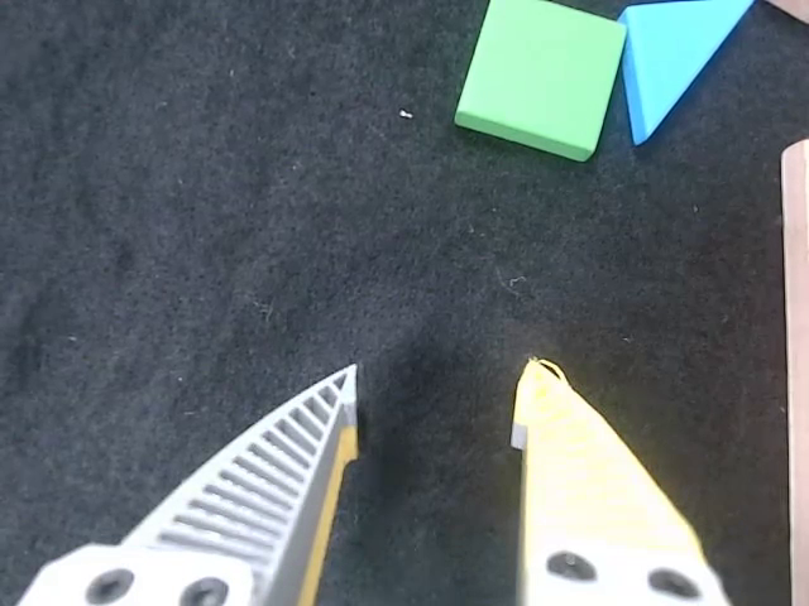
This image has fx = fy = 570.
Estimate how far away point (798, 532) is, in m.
0.14
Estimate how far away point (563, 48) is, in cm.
15.1
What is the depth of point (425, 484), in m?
0.14
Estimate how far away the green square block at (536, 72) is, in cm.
14.9
